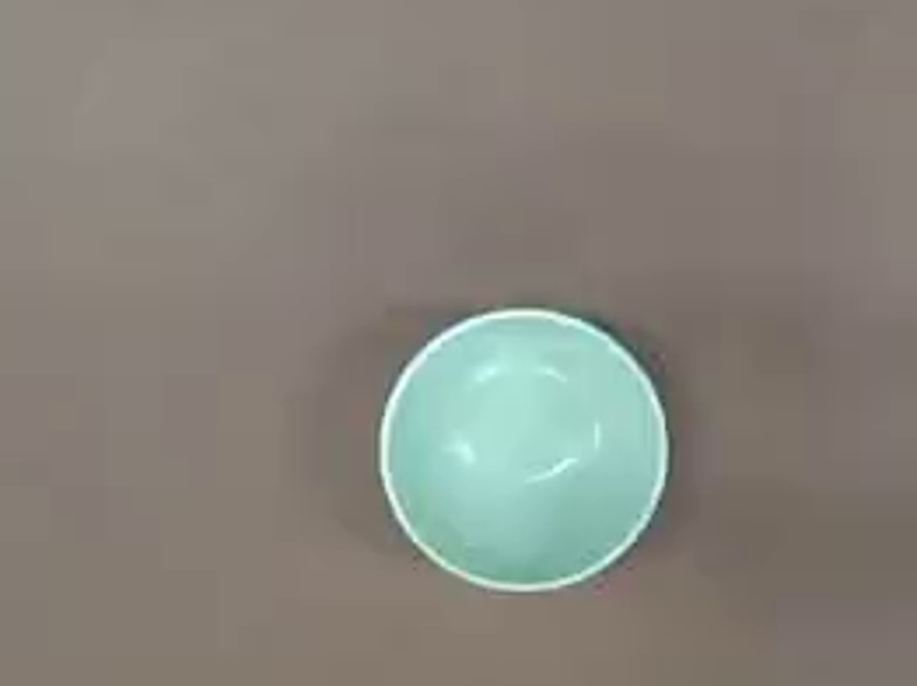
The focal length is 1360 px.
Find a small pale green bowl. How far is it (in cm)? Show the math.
Pixel: (523, 428)
Endpoints: (379, 449), (666, 449)
Size in pixels = 666 − 379 = 287 px
Real size ≈ 12.3 cm
Distance from the camera = focal length × real size / size in pixels = 1360 × 12.3 / 287 = 58.3 cm
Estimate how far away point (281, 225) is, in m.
0.608
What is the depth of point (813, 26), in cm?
59.4
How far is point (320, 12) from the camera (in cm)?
59.4
